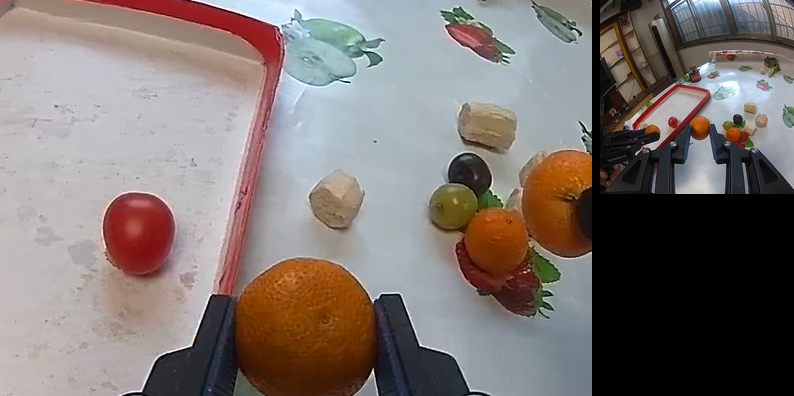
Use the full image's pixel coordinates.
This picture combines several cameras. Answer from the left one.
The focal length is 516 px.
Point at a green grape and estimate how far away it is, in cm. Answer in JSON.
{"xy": [453, 206], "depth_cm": 27.3}
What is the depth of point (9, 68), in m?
0.27
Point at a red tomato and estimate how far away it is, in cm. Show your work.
Pixel: (138, 233)
Endpoints: (138, 191), (138, 277)
Span in pixels = 277 - 191 = 86 px
True span: about 3.6 cm
Depth = focal length * true span / span in pixels = 516 * 3.6 / 86 = 21.6 cm
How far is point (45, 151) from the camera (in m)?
0.24
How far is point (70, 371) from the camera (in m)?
0.18
